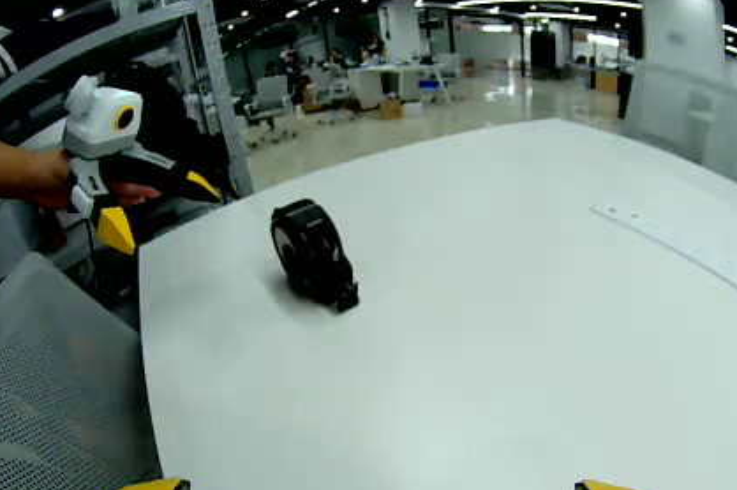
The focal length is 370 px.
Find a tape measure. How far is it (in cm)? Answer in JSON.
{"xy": [304, 235], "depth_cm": 31.8}
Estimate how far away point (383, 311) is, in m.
0.33
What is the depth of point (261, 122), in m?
4.34
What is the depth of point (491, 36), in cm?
486.3
